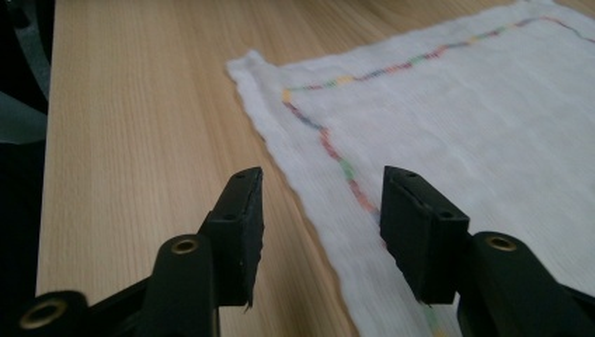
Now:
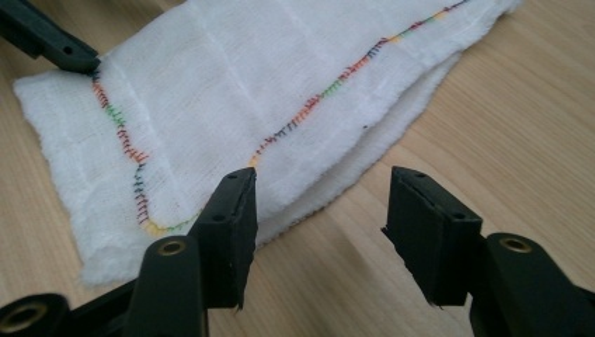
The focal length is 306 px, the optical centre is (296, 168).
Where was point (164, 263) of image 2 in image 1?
on the gripper
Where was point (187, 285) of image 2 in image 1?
on the gripper
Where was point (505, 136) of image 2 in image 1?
out of view
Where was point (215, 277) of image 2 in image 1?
on the gripper
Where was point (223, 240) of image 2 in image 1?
on the gripper
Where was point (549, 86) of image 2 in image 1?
out of view
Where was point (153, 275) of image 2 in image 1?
on the gripper
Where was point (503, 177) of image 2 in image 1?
out of view
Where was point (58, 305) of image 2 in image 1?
on the gripper
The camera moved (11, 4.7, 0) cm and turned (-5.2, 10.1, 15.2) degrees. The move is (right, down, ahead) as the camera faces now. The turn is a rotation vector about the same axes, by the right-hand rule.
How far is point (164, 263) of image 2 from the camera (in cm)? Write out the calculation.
Same point in image 1: it moves with the camera, so can't triangulate
Depth by eye ≈ 6.0 cm
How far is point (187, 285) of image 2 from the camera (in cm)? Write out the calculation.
Same point in image 1: it moves with the camera, so can't triangulate
Depth by eye ≈ 5.4 cm
